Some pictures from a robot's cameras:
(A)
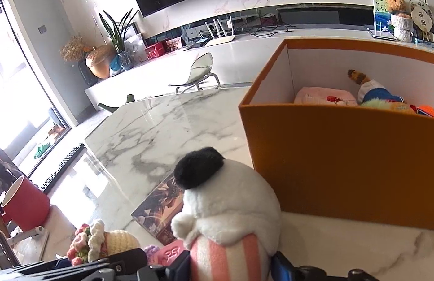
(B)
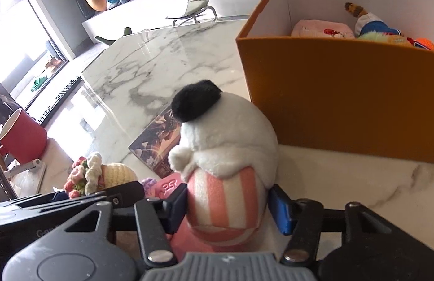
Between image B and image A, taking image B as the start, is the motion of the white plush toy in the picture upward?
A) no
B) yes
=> A)
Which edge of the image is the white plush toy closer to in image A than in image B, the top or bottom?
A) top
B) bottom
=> B)
